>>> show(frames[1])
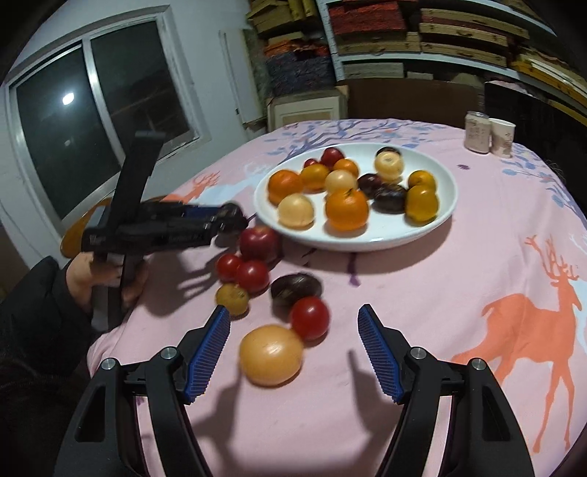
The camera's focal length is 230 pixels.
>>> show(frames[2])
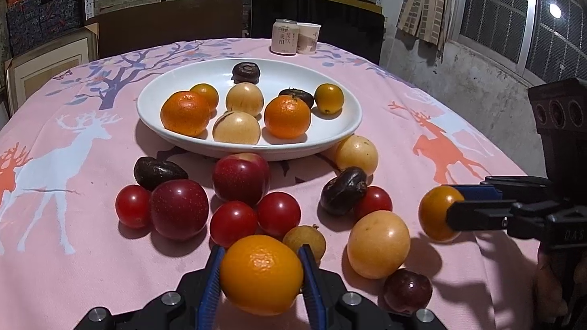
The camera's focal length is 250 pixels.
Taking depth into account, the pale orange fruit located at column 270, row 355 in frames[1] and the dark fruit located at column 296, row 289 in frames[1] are 51mm apart.
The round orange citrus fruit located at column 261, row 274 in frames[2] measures 35mm across.
